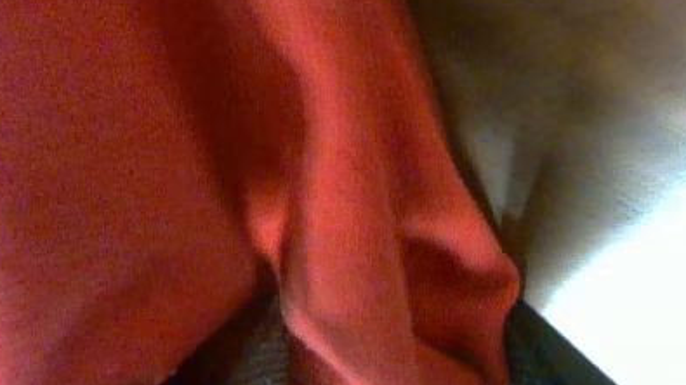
Lining up with the T-shirt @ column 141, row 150 — what's the left/right and up/down move for the gripper? Roughly is fine. Answer: 4 centimetres left, 3 centimetres up
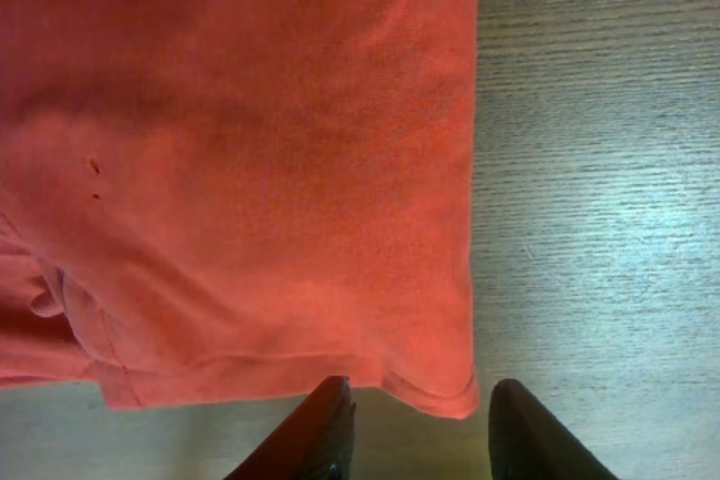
Lining up with the T-shirt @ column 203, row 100 — what's the left/right and up/down move for the gripper? Roughly is fine. Answer: 7 centimetres left, 4 centimetres up
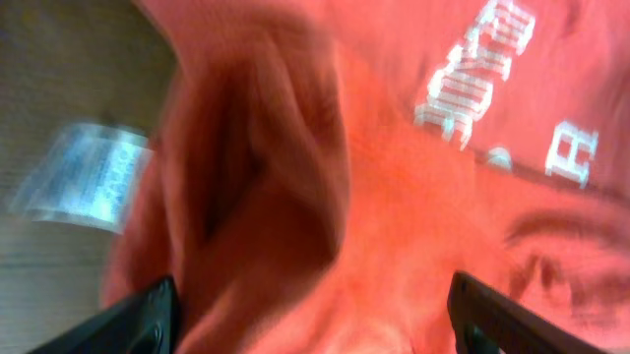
Lining up with the T-shirt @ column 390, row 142 — what's the left/right and up/down move for the gripper? Roughly is fine. Answer: 4 centimetres right, 2 centimetres up
